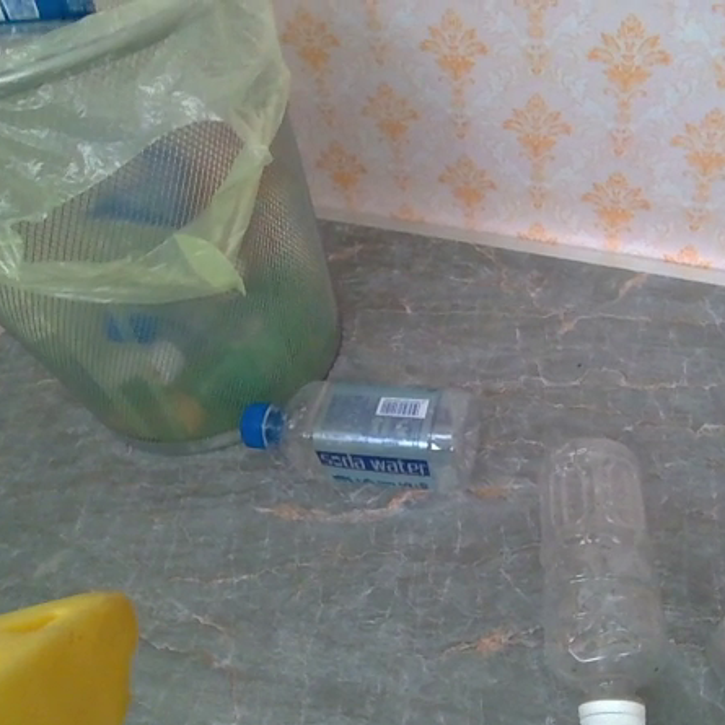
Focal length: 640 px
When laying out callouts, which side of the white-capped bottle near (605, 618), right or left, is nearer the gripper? left
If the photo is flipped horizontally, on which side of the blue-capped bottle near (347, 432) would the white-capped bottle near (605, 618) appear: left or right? left
